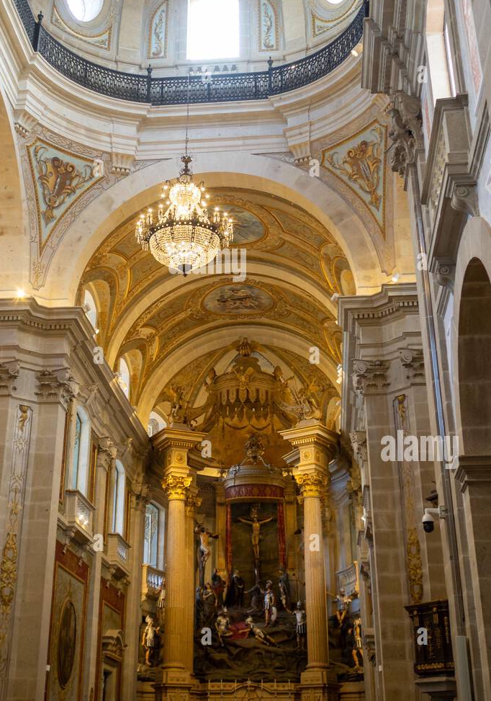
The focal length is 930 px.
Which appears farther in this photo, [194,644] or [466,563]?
[194,644]

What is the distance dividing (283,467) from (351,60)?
14.0m

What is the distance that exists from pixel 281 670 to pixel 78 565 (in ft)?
27.2

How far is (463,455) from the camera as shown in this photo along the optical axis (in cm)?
754

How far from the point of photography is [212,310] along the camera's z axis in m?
24.5

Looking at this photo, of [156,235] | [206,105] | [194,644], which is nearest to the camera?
[156,235]

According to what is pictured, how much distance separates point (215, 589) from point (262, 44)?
14.6 metres

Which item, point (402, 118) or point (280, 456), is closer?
point (402, 118)

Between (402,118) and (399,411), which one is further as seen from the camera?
(399,411)

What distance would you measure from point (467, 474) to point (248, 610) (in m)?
18.7

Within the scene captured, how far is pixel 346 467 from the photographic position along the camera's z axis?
2491 cm

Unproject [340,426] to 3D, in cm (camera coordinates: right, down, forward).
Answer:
(246, 196, 2456)

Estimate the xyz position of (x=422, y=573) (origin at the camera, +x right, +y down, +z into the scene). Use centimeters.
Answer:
(255, 320, 1381)

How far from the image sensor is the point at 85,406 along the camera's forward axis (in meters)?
18.0

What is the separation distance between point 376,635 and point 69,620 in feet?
18.2

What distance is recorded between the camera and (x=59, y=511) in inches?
628

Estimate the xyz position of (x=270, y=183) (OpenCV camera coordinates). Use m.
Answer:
(0.46, -3.11, 17.27)

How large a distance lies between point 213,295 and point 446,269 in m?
15.9

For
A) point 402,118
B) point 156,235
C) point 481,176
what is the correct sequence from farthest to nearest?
point 156,235 > point 402,118 > point 481,176

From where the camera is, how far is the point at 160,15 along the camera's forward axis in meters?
18.7

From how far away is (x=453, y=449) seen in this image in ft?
27.5

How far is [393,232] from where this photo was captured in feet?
53.5

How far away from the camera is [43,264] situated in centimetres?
1659
